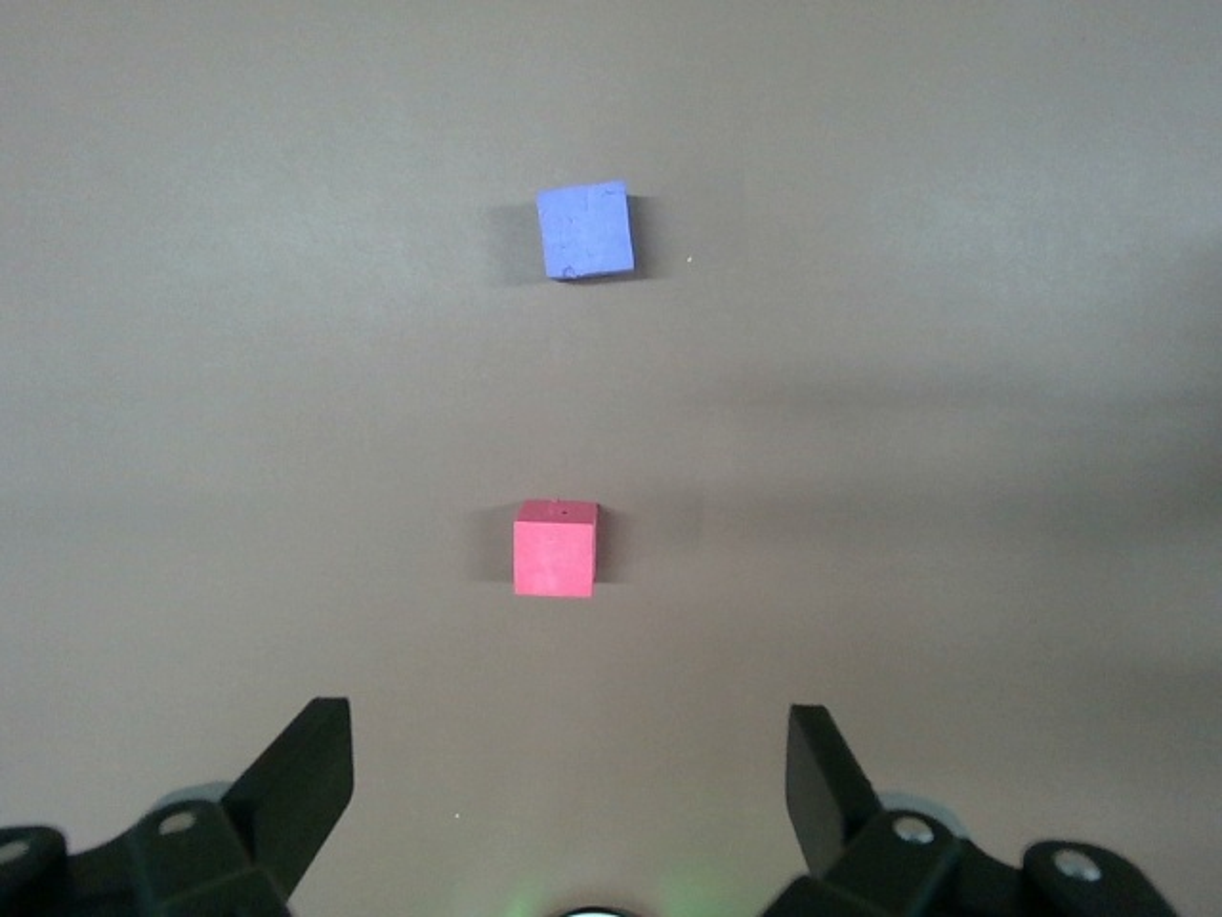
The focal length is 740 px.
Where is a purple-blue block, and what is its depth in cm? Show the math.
Position in the image: (583, 218)
Edge pixels: (580, 185), (592, 276)
Apparent size = √((592 − 580)² + (276 − 185)²) = 92 px
Real size ≈ 6.1 cm
Distance from the camera = focal length × real size / apparent size = 740 × 6.1 / 92 = 49.1 cm
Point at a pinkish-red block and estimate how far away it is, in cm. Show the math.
Position in the image: (554, 530)
Edge pixels: (555, 501), (555, 595)
Apparent size = 595 − 501 = 94 px
Real size ≈ 7.4 cm
Distance from the camera = focal length × real size / apparent size = 740 × 7.4 / 94 = 58.3 cm
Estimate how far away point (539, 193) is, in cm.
56.0
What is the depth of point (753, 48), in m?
0.536
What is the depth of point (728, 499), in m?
0.609
